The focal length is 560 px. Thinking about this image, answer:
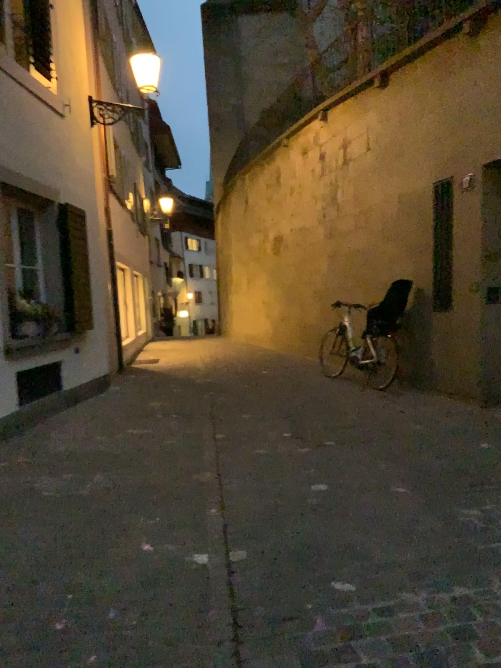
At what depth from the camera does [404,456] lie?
13.5 feet

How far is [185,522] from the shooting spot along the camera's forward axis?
3.21 meters

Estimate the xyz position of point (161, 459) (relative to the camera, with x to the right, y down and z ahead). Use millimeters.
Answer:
(-681, 1031, 4320)

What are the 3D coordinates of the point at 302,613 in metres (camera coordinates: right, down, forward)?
(0.22, 1.16, 2.26)

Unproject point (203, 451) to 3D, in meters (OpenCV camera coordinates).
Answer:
(-0.38, 1.02, 4.55)

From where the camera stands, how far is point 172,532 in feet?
10.1

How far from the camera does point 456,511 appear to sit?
308cm

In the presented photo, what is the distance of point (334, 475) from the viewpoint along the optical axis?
12.6 ft

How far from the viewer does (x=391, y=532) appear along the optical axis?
289 cm

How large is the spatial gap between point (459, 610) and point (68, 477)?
2.70 metres

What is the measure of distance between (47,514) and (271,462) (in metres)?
1.67

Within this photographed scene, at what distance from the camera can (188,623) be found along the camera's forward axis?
7.27 ft

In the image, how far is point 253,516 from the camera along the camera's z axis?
3254 millimetres

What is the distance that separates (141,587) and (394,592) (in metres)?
1.12

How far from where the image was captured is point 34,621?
87.8 inches
